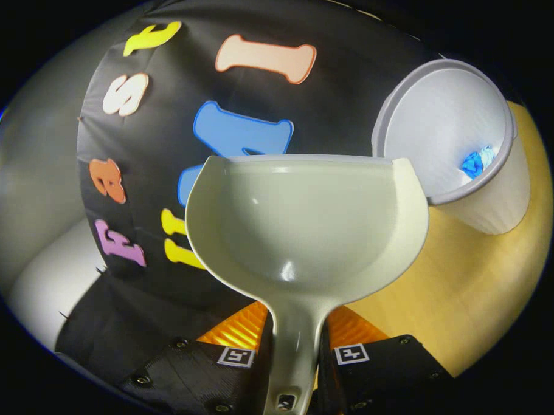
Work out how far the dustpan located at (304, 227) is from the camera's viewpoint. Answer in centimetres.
The camera is 16.7 cm from the dustpan located at (304, 227).
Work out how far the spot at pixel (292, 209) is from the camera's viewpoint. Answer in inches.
Close to 6.8 in.
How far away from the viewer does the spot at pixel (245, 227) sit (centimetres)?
About 17.8 cm.
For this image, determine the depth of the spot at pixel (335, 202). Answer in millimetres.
About 166 mm.
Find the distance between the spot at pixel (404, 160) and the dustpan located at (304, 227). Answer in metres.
Somewhere around 0.128 m.
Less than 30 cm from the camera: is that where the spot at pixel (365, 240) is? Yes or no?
Yes.
